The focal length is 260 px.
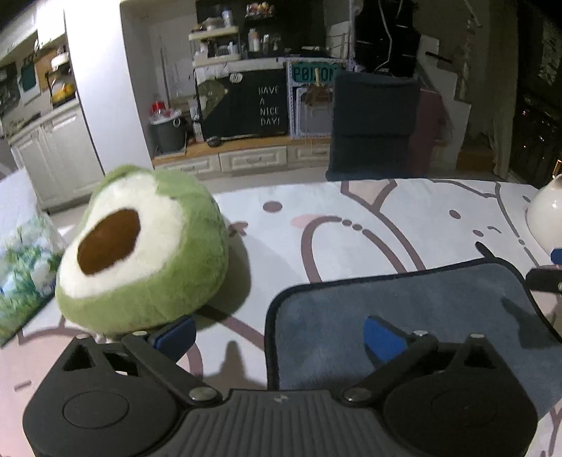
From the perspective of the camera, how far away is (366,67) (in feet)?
4.290

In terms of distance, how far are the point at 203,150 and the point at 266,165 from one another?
46.7 centimetres

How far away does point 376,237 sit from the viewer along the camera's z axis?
0.281 metres

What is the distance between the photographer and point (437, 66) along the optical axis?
1.283 m

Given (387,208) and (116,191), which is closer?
(116,191)

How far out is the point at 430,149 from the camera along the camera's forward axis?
1.584m

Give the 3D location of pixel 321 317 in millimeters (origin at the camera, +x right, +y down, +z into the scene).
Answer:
(33, 49, 205)

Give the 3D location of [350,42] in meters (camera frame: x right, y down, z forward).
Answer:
(0.445, -1.371, 1.213)

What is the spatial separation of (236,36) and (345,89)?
1.119 m

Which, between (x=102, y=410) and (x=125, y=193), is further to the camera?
(x=125, y=193)

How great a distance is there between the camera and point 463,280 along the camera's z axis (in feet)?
0.734

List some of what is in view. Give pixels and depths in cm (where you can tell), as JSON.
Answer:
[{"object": "grey-blue towel", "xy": [404, 309], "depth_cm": 20.6}, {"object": "printed packet", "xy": [25, 267]}, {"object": "avocado plush", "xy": [141, 253], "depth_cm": 16.2}, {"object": "patterned tablecloth", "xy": [386, 218], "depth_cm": 30.4}]

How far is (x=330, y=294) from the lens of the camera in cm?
22.2

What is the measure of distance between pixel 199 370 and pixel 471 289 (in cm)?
26.4

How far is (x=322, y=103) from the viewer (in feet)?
4.974

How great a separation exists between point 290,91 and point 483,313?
171.6 centimetres

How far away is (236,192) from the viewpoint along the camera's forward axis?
350 millimetres

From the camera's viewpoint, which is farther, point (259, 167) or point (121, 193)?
point (259, 167)
